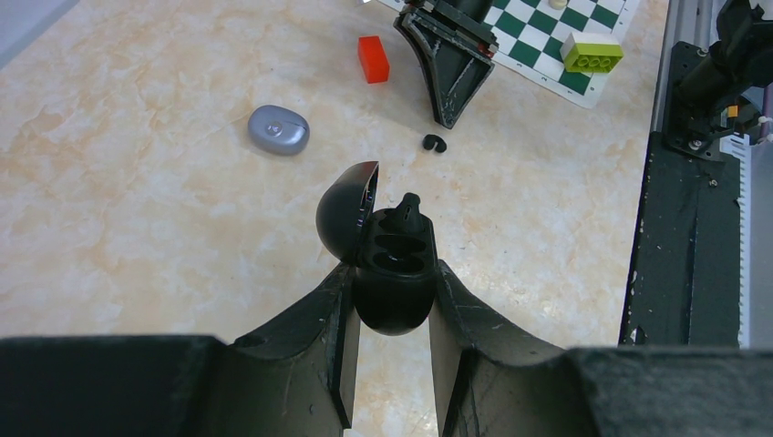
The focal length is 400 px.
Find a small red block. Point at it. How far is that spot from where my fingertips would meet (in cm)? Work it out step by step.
Where the fingertips would meet: at (392, 269), depth ~ 14.9 cm
Small red block: at (374, 61), depth ~ 45.4 cm
Ahead = object depth - fingertip depth = 45.4 - 14.9 = 30.5 cm
Right of the fingertips ~ -2.2 cm
Down from the fingertips ~ -20.1 cm
Distance = sqrt(ahead**2 + right**2 + down**2) = sqrt(30.5**2 + (-2.2)**2 + (-20.1)**2) = 36.6 cm
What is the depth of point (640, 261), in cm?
42.5
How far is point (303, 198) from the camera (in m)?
0.403
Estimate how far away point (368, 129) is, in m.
0.447
